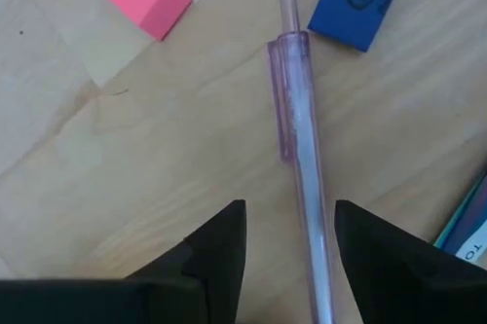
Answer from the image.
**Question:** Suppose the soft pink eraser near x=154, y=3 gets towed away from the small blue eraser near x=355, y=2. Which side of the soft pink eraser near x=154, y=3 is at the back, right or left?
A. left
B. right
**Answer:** B

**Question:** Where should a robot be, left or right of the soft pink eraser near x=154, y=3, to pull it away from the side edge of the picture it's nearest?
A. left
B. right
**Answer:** B

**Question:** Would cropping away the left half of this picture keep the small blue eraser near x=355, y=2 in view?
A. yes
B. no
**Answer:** A

